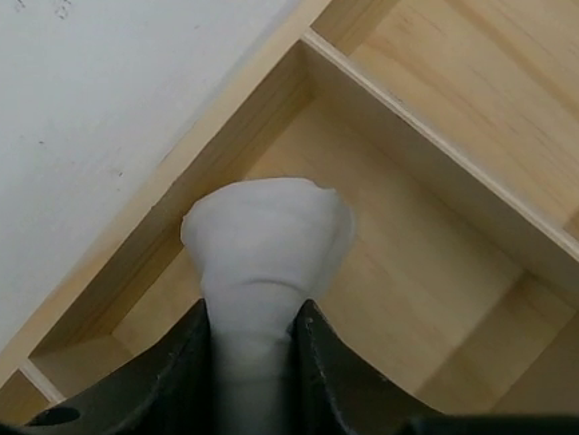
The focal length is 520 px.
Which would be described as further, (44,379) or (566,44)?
(566,44)

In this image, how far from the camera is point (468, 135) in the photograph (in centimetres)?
16.4

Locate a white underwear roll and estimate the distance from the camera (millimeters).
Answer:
[262, 246], 139 millimeters

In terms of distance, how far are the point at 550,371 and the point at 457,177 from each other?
62mm

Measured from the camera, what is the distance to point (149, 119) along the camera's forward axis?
7.13 inches

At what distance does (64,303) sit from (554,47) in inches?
6.34

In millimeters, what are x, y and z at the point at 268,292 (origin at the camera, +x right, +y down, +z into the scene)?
(-6, 19, 135)

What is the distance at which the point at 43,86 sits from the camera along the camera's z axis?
0.616 feet

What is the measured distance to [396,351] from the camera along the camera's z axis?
16.1 cm

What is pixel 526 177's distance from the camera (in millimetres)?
161

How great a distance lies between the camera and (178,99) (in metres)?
0.180

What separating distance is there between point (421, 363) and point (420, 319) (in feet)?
0.044

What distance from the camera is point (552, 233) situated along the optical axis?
11.8 centimetres

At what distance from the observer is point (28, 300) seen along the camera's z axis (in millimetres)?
181

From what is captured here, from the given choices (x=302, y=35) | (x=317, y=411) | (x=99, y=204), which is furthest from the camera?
(x=99, y=204)

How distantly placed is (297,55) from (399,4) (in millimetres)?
57

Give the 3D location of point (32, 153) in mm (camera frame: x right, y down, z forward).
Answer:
(-92, -23, 186)
